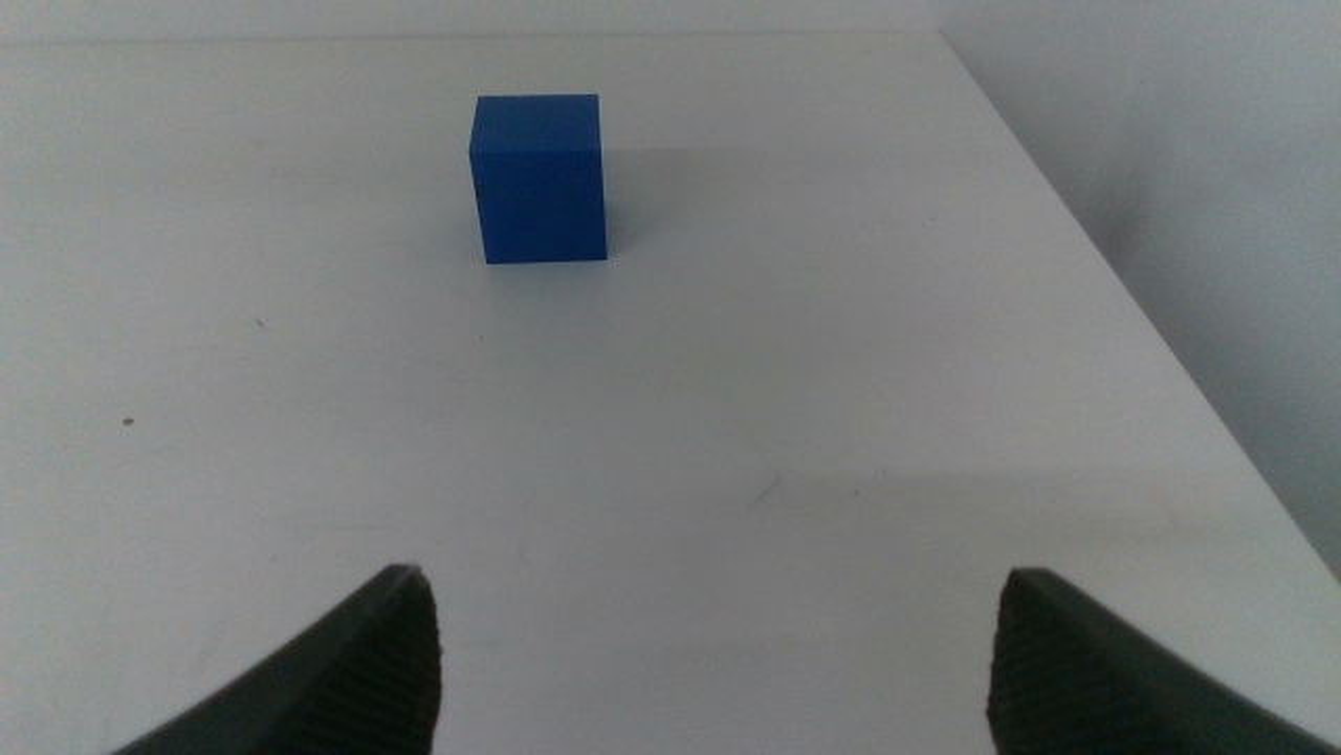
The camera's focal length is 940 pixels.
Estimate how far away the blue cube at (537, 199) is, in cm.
40.4
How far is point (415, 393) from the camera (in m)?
0.33
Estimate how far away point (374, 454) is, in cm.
30.5
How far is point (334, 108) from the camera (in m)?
0.51
